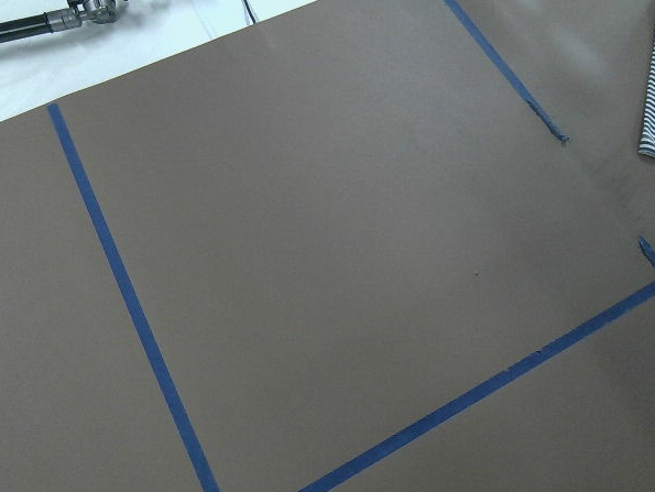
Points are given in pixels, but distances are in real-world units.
Euclidean distance the point at x=654, y=173 to the point at x=596, y=466:
27 cm
Euclidean distance the point at x=333, y=306 to the point at x=18, y=265:
26 cm
Euclidean distance the point at x=86, y=296 to the point at x=24, y=113:
19 cm
the point at x=18, y=265 observed depth:
41 cm
the point at x=654, y=173 vs the point at x=596, y=466 depth delta:
9 cm
the point at x=86, y=296 depth:
41 cm
